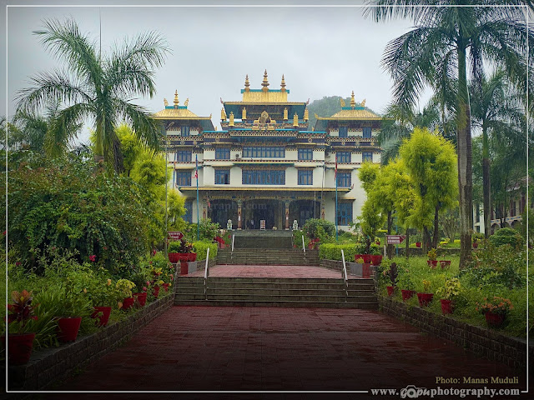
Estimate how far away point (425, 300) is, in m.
10.29
